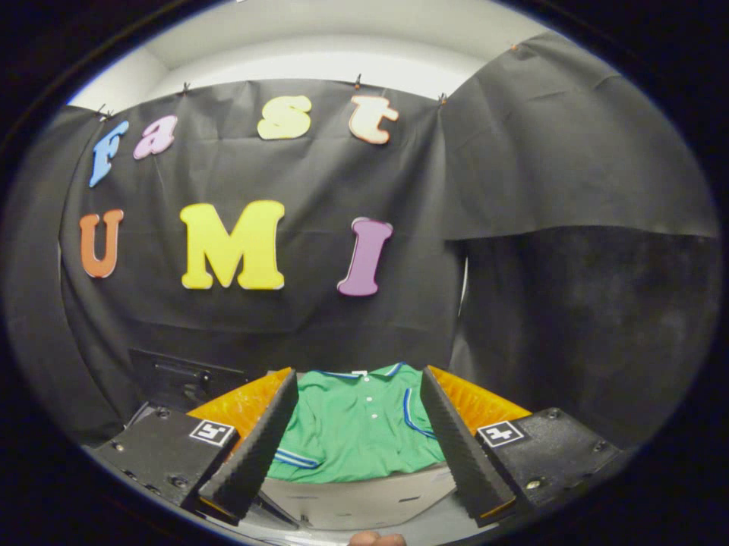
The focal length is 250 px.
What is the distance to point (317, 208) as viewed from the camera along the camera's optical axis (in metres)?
0.780

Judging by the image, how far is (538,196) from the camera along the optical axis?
44.4 centimetres

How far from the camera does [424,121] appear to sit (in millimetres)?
824

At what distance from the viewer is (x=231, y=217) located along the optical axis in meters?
0.692

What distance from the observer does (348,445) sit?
0.249 metres

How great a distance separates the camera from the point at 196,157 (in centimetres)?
60.2

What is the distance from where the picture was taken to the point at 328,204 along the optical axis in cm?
78.9

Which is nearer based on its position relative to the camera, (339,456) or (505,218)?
(339,456)

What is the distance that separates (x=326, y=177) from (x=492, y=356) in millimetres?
888

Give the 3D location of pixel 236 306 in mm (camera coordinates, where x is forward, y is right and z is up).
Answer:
(741, -433, -130)

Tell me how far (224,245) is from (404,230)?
62.8 cm

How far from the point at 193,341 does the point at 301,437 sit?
0.702 m

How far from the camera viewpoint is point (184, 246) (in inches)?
25.94

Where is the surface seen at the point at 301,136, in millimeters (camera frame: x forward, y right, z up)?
(717, -221, 555)

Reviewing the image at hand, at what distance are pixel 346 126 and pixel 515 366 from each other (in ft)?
3.638

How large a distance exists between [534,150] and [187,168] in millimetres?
1060

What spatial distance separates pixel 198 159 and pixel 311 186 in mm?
445

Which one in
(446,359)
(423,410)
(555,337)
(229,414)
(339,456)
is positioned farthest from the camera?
(446,359)

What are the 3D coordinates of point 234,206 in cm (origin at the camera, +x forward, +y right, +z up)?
(68.8, -42.3, 24.9)

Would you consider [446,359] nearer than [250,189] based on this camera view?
No

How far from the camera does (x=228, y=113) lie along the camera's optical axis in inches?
23.52

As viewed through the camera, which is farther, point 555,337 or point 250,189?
point 250,189

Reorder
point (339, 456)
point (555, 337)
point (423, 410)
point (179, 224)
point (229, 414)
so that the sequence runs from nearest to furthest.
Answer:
point (229, 414) → point (339, 456) → point (423, 410) → point (555, 337) → point (179, 224)
